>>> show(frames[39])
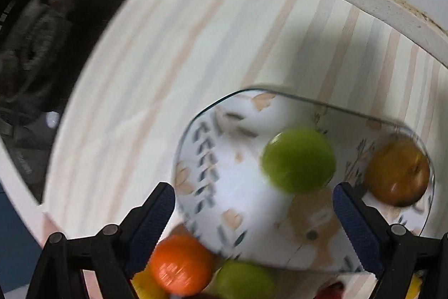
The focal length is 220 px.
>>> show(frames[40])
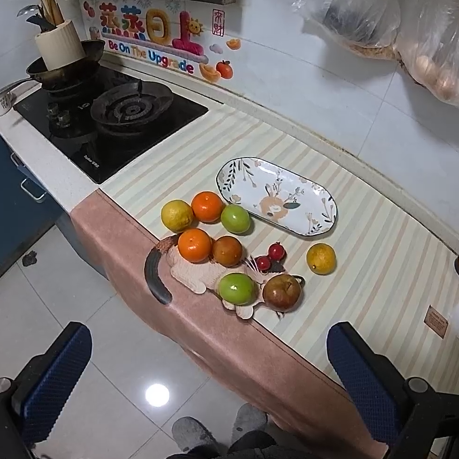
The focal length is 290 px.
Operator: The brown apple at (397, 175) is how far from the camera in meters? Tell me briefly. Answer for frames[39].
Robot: 0.148 m from the camera.
